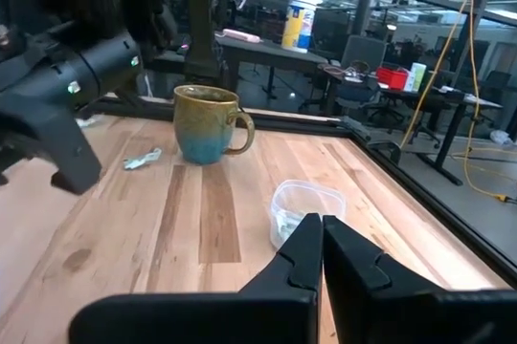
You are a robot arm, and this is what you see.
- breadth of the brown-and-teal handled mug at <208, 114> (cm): 12.7
